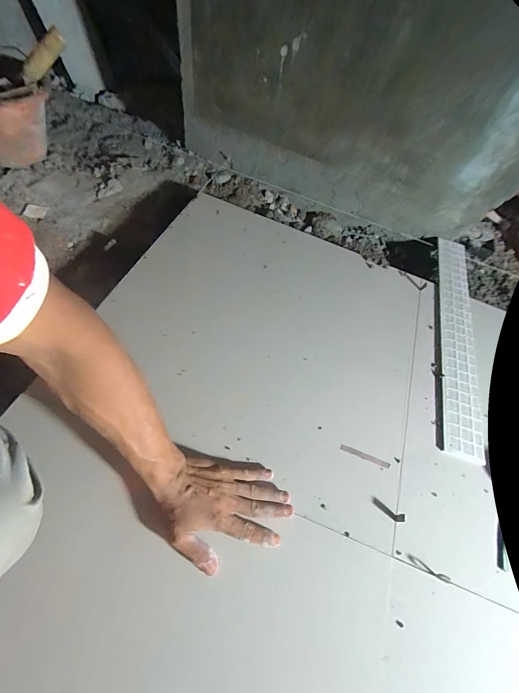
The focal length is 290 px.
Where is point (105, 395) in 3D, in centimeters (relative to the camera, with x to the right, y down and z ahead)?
(-15.5, 5.0, 29.5)

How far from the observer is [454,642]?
0.38 meters

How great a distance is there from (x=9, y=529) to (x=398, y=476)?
0.50 m

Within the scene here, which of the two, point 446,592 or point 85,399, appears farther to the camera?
point 446,592

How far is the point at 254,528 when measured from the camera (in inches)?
15.59

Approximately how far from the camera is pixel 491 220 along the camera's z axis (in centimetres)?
87.2

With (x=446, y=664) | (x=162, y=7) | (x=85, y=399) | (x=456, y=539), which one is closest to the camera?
(x=85, y=399)

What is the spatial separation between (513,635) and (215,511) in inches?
17.48

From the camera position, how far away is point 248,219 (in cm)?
73.1

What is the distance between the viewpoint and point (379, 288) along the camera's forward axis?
0.65 metres

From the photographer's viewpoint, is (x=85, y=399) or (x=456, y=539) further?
(x=456, y=539)

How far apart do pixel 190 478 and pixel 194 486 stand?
0.041 feet

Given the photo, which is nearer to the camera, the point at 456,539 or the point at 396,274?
the point at 456,539

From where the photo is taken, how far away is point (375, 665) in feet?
1.24

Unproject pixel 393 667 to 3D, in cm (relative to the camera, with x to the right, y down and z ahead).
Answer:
(16.9, 40.4, 36.9)

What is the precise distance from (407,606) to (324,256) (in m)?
0.63

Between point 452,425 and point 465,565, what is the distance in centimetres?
20.8

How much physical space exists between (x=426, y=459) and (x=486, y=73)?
671 mm

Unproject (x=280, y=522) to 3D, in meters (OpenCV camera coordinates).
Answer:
(0.031, 0.256, 0.428)

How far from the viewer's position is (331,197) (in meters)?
0.81

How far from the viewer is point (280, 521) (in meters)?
0.43

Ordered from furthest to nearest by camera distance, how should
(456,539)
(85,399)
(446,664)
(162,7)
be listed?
1. (162,7)
2. (456,539)
3. (446,664)
4. (85,399)

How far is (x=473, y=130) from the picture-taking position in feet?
1.92
